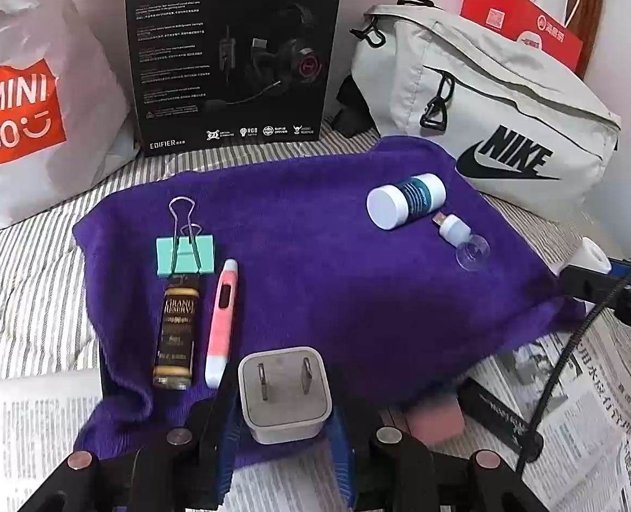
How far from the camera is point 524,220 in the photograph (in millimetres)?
358

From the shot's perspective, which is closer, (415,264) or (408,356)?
(408,356)

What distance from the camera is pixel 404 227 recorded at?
0.291m

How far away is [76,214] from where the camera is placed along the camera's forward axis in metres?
0.261

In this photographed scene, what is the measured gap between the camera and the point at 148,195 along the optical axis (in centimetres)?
23.6

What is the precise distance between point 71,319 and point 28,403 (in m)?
0.072

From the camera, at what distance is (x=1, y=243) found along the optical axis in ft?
0.727

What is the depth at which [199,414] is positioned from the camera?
0.274 ft

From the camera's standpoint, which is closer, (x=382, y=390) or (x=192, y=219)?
(x=382, y=390)

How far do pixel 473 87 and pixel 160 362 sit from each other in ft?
1.254

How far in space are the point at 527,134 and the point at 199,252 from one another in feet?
1.192

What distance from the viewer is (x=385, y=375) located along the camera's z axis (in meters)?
0.191

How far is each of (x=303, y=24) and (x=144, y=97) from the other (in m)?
0.177

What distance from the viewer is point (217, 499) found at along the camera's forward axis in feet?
0.194

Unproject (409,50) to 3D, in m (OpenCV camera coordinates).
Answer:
(0.104, -0.221, 0.296)

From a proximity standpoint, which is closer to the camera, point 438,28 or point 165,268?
point 165,268

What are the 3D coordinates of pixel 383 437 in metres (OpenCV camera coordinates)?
(0.019, 0.046, 0.075)

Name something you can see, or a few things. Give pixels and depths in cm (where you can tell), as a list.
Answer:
- white plug adapter (285, 394): 9.3 cm
- pink eraser (436, 419): 16.2 cm
- white-and-blue bottle (404, 200): 26.6 cm
- Miniso bag (12, 92)
- black bar (499, 419): 17.1 cm
- purple towel (315, 259): 24.9 cm
